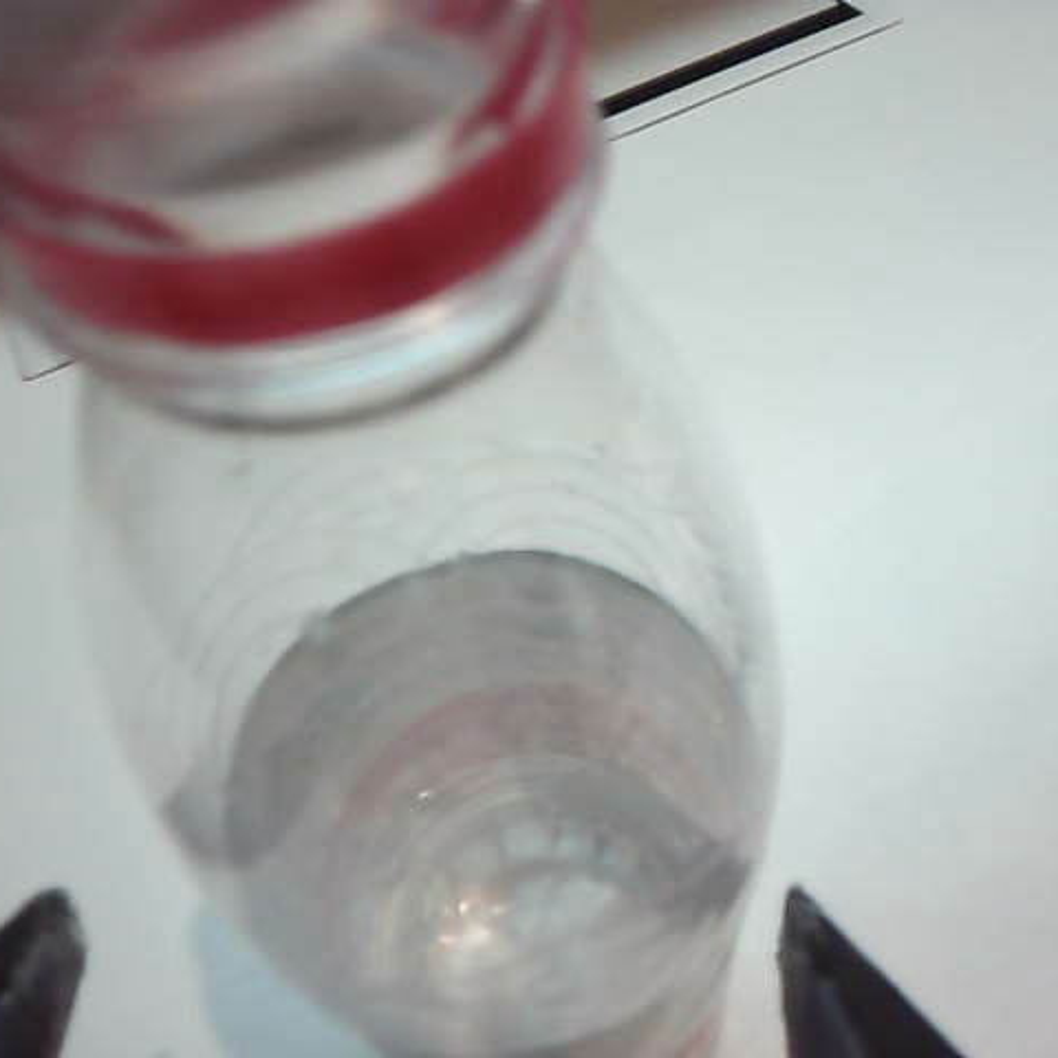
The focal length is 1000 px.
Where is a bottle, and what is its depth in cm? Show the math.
Pixel: (422, 571)
Opposite edges: (83, 596), (687, 423)
Apparent size = sqrt((687 - 83)^2 + (596 - 423)^2) = 628 px
Real size: about 19.1 cm
Distance from the camera = focal length * real size / apparent size = 1000 * 19.1 / 628 = 30.4 cm
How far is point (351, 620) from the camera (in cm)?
28.1
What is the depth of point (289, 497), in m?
0.31
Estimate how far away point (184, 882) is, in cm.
24.4
